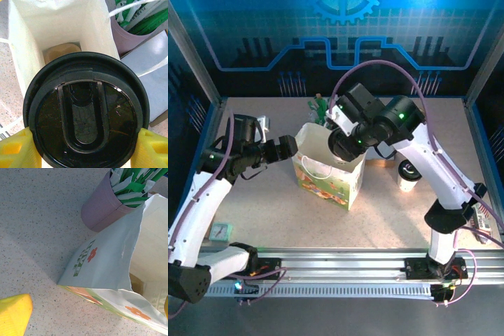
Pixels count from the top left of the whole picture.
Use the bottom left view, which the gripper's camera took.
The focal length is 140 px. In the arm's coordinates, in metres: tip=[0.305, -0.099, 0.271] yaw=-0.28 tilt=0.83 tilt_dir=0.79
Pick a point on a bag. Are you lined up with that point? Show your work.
Bag: pixel (106, 259)
Spot straight below the gripper: (47, 289)
Gap right in the picture ≈ 0.033 m
Gap up in the picture ≈ 0.040 m
Picture right, in the arm's axes = (cos(yaw), sin(yaw)) = (cos(-0.28), sin(-0.28)) = (0.961, -0.276)
Picture up, in the arm's axes = (-sin(yaw), cos(yaw)) = (0.276, 0.961)
Move = gap right * picture right + gap up * picture up = 0.033 * (0.961, -0.276) + 0.040 * (0.276, 0.961) = (0.043, 0.029) m
Target = tip + move = (0.305, -0.099) + (0.043, 0.029) = (0.348, -0.070) m
Distance to move = sqrt(0.043^2 + 0.029^2) = 0.052 m
Lined up (within 0.02 m)? 0.052 >= 0.02, so no
